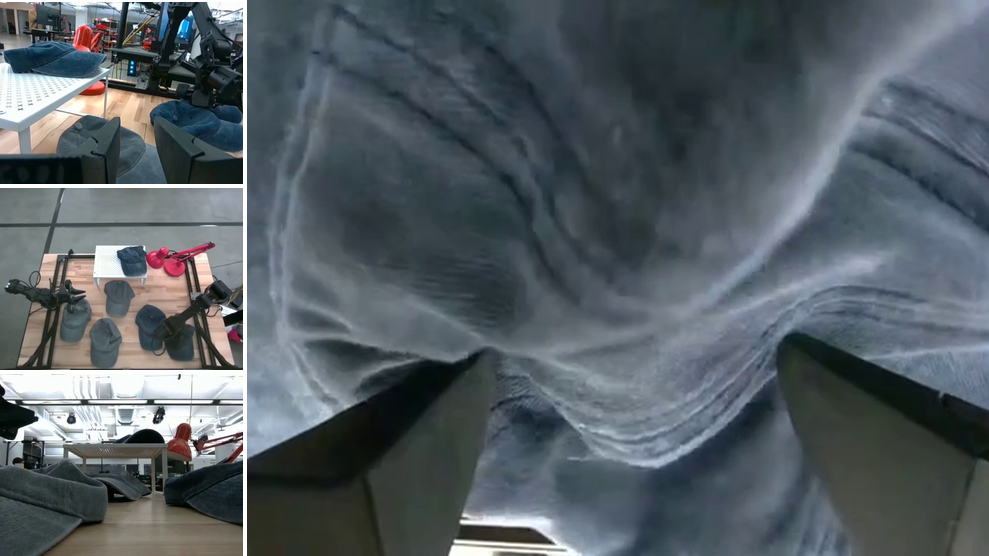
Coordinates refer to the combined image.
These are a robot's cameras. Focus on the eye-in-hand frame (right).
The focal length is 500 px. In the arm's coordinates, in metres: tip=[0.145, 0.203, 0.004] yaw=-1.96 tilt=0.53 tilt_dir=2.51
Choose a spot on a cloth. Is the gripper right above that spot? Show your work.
Cloth: at (620, 232)
Going straight down, the gripper lands at: (649, 363)
Error right in the image ≈ -0.007 m
Error up in the image ≈ 0.036 m
Image right, in the arm's axes = (cos(yaw), sin(yaw)) = (cos(-1.96), sin(-1.96)) = (-0.379, -0.925)
Image up, in the arm's axes = (-sin(yaw), cos(yaw)) = (0.925, -0.379)
Move = error right · image right + error up · image up = -0.007 · (-0.379, -0.925) + 0.036 · (0.925, -0.379) = (0.036, -0.007) m
New position = tip + move = (0.145, 0.203) + (0.036, -0.007) = (0.181, 0.196) m
Distance to move = √(0.036² + (-0.007)²) = 0.037 m
Lined up (within 0.02 m)? 0.037 ≥ 0.02, so no
